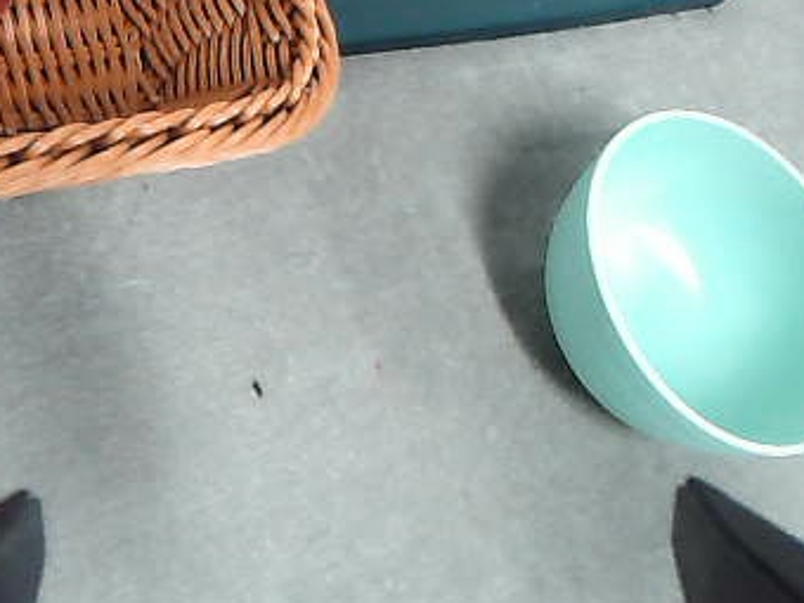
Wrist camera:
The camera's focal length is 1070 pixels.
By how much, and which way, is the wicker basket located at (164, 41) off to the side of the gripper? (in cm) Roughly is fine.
6 cm left
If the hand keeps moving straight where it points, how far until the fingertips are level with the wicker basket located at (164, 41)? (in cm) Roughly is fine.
23 cm
